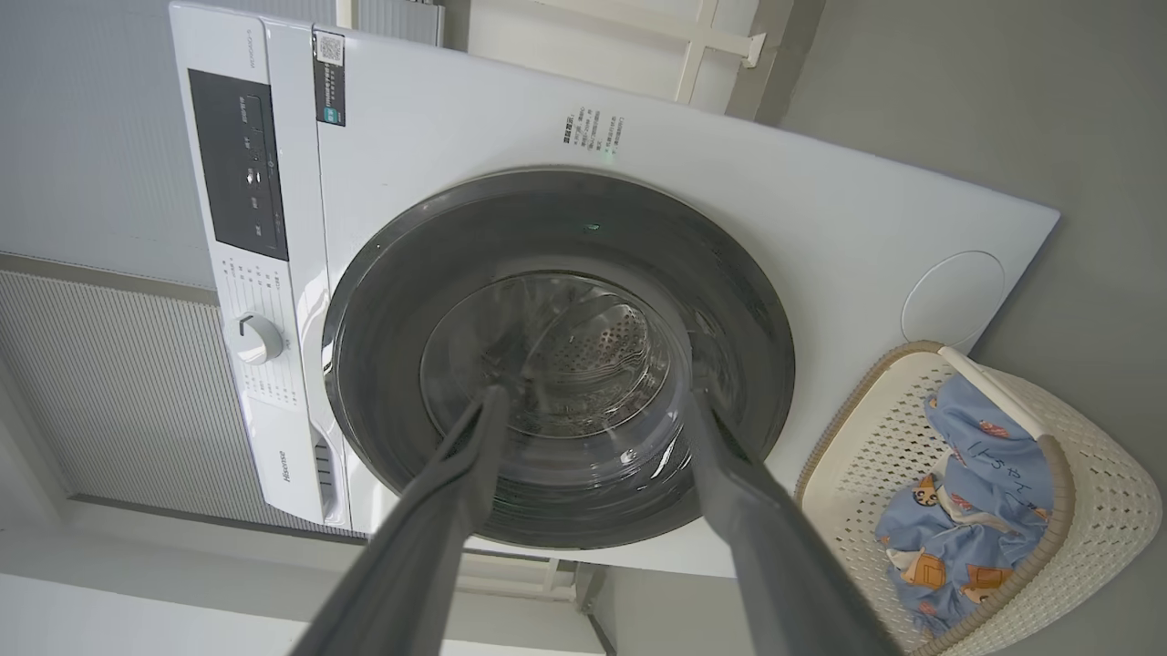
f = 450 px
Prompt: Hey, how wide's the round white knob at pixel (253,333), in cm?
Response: I'd say 5 cm.

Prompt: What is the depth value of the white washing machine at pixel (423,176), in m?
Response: The camera is 0.37 m from the white washing machine at pixel (423,176).

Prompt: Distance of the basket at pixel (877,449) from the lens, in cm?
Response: Estimated at 50 cm.

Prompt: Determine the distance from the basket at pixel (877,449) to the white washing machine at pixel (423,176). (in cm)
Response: Approximately 55 cm.

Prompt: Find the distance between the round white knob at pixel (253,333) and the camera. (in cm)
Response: It's 42 cm away.

